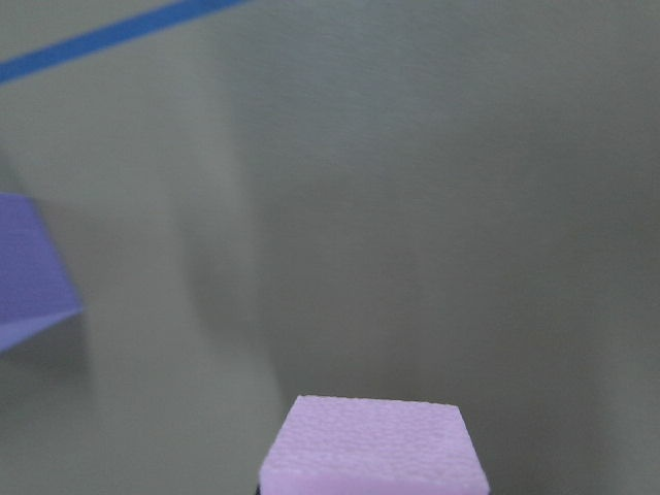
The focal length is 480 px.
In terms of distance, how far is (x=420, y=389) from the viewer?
8.24 inches

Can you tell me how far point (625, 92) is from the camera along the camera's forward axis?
193 mm

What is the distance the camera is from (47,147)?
0.233 meters

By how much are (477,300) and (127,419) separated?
0.175 m

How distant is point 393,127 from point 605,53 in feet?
0.297

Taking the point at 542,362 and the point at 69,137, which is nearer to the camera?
the point at 542,362

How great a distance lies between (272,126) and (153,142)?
5.8cm

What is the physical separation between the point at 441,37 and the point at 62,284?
0.685ft

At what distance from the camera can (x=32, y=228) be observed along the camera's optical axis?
229mm

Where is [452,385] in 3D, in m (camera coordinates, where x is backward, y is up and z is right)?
(-0.207, -0.061, 0.053)

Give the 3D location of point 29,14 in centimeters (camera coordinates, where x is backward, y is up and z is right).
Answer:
(-23.2, 11.3, -14.8)

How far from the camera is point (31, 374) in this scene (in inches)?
9.36

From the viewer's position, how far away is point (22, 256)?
218 millimetres

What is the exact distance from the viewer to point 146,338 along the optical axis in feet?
0.748

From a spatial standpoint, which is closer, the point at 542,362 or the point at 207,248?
the point at 542,362

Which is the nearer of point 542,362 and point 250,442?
point 542,362

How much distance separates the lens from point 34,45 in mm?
232

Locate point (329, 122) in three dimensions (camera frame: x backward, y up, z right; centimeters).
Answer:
(-21.2, 5.5, 0.0)

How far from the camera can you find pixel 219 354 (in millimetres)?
223

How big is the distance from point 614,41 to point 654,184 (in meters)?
0.060

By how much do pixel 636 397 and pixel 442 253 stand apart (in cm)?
9.9
